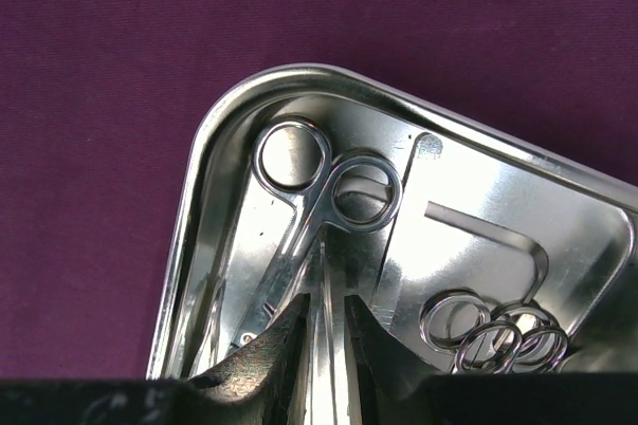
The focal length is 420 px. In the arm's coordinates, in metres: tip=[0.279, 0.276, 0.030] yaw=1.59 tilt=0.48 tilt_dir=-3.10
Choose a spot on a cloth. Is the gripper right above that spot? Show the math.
Cloth: at (113, 73)
Where the gripper would land: (328, 285)
Gap right in the image ≈ -0.069 m
Gap up in the image ≈ 0.076 m
Image right, in the arm's axes = (cos(yaw), sin(yaw)) = (cos(1.59), sin(1.59)) = (-0.019, 1.000)
Image up, in the arm's axes = (-sin(yaw), cos(yaw)) = (-1.000, -0.019)
Move = gap right × image right + gap up × image up = -0.069 × (-0.019, 1.000) + 0.076 × (-1.000, -0.019) = (-0.075, -0.070) m
New position = tip + move = (0.279, 0.276) + (-0.075, -0.070) = (0.204, 0.206) m
Length of the move = √((-0.075)² + (-0.070)²) = 0.103 m
Lined up (within 0.02 m)? 0.103 ≥ 0.02, so no
